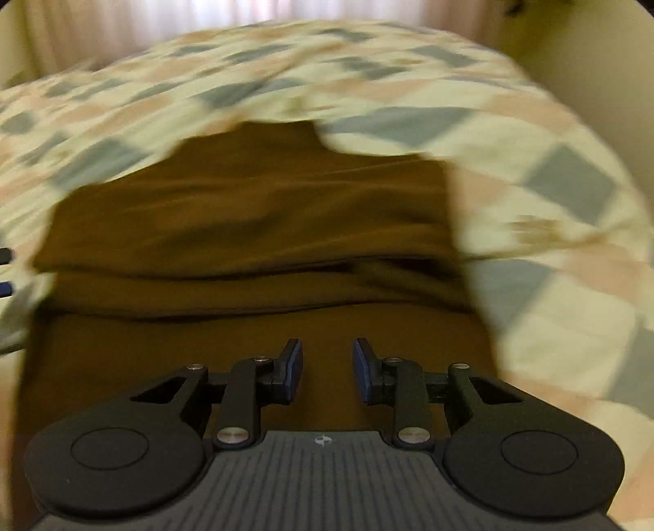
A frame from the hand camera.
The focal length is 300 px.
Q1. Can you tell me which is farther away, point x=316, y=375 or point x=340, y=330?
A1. point x=340, y=330

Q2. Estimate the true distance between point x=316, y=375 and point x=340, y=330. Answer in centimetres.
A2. 4.4

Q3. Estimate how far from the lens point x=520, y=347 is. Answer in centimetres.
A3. 19.8

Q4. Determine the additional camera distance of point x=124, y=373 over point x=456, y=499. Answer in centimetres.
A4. 13.7

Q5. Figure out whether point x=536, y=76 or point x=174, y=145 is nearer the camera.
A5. point x=174, y=145

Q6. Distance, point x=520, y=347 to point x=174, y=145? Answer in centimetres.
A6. 42.9

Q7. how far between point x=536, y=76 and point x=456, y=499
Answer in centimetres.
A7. 206.1

